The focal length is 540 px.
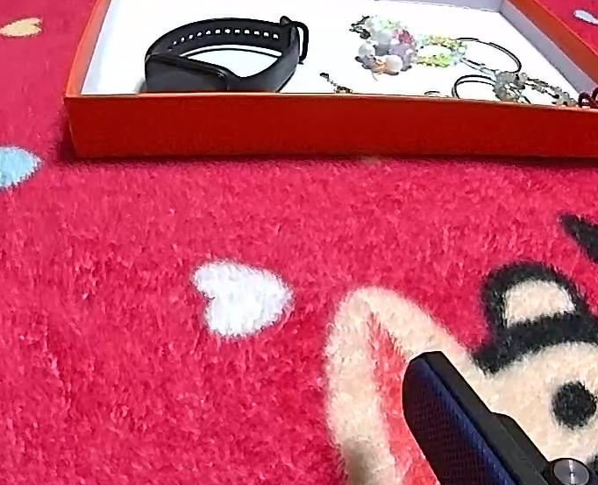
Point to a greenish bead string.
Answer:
(516, 88)

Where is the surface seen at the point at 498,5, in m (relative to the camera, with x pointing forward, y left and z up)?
(0.383, -0.168, 0.181)

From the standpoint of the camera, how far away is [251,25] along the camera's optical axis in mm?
278

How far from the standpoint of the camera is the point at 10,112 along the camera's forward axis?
0.233 metres

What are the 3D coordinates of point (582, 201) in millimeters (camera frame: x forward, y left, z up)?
(236, -139, 17)

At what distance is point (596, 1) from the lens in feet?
1.601

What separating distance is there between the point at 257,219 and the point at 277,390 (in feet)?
0.230

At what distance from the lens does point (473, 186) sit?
0.752 feet

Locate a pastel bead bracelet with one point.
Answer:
[396,46]

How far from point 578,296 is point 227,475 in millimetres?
145

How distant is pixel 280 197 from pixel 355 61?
4.95 inches

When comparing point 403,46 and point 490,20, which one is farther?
point 490,20

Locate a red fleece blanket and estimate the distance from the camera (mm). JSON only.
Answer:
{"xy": [133, 293], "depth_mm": 168}

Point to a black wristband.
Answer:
[225,53]

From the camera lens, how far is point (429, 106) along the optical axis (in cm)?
21.8

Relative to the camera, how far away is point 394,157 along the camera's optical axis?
0.238 metres

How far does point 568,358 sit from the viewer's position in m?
0.170

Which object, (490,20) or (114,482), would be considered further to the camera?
(490,20)

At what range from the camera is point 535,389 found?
16.0 cm

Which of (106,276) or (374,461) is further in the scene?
(106,276)

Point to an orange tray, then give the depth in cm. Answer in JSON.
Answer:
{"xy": [352, 125], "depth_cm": 22.1}

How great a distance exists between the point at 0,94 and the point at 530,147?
0.892ft
